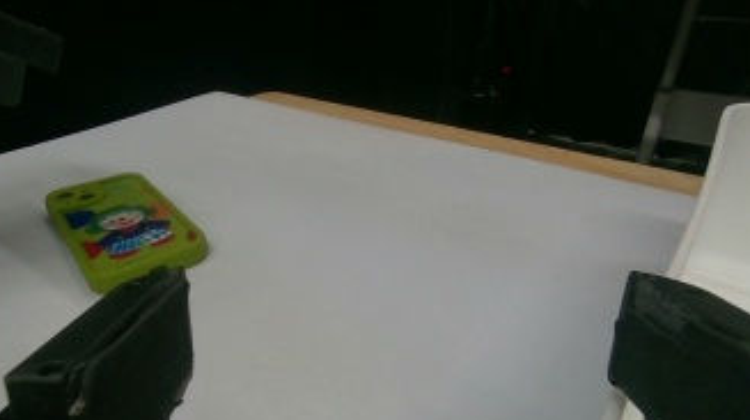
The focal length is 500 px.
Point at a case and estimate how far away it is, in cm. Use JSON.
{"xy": [127, 235], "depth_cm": 33.0}
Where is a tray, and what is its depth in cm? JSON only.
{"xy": [748, 187], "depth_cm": 27.2}
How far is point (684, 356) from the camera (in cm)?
7.3
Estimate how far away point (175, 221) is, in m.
0.34
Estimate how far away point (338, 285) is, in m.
0.29
